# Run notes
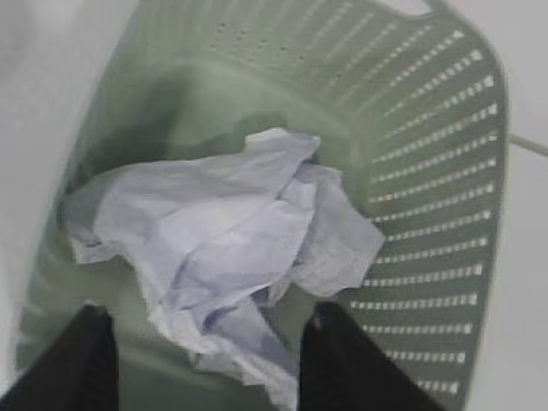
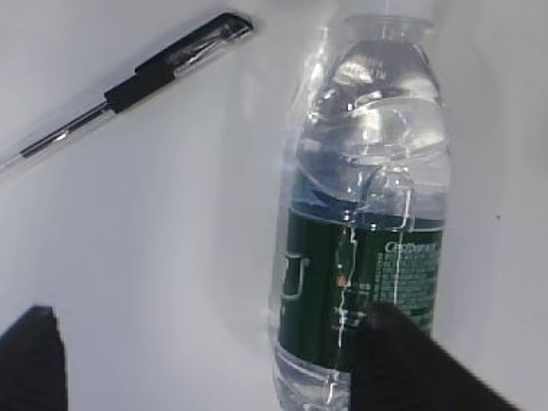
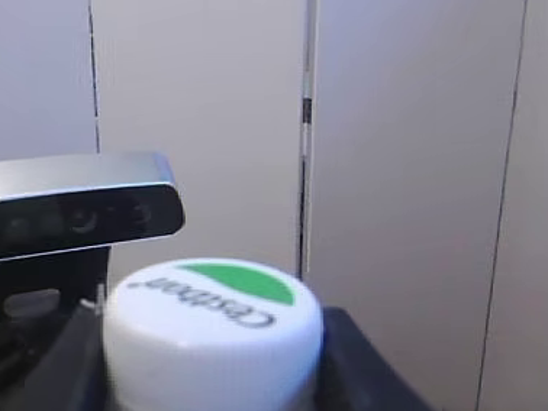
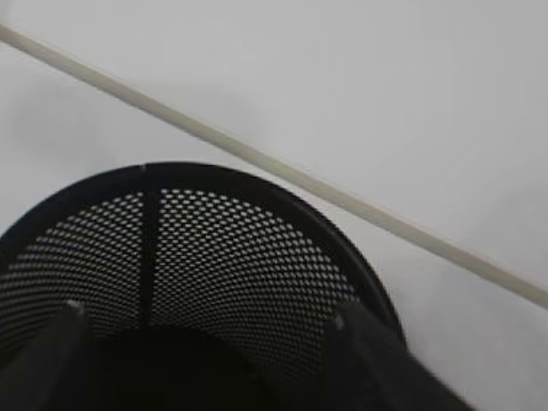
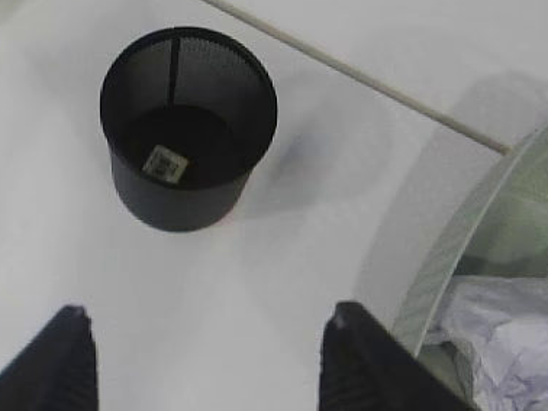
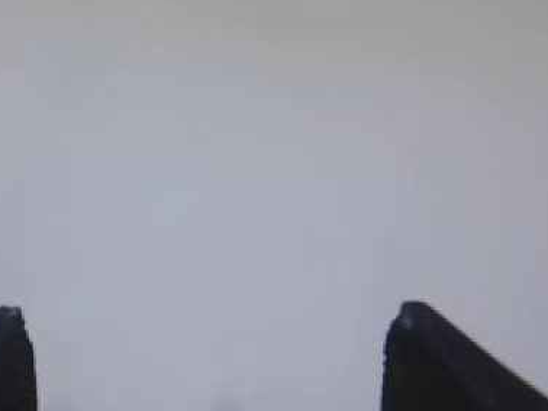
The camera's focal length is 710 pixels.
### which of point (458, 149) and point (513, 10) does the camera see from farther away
It's point (513, 10).

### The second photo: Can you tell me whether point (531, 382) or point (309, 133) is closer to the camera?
Point (309, 133) is in front.

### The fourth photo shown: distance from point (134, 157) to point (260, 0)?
Just about 9.8 centimeters.

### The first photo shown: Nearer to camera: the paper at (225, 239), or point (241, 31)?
The paper at (225, 239) sits closer.

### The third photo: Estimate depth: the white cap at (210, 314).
Looks like 9.6 centimeters.

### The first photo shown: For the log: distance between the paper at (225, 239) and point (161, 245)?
They're about 2.7 centimeters apart.

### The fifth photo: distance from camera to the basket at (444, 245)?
Somewhere near 37.6 centimeters.

